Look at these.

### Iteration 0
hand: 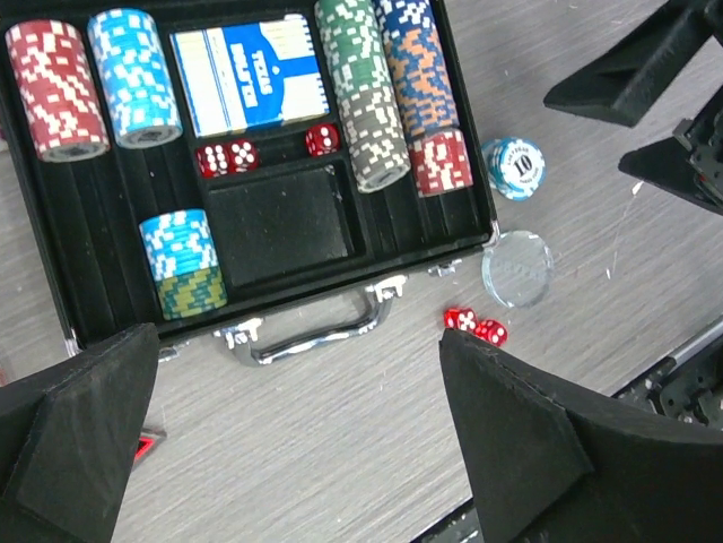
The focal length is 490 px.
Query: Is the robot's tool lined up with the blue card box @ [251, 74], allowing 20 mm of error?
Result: No

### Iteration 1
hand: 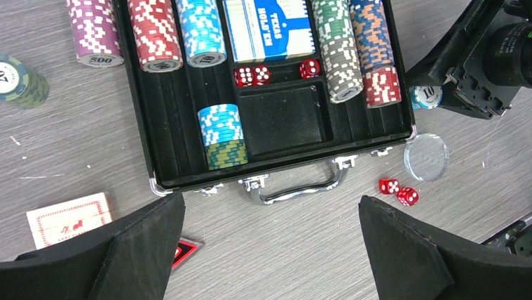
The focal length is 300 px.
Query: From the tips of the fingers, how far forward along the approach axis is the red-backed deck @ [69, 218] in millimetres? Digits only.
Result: 58
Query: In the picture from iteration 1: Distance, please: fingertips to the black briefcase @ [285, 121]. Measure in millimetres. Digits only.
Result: 205
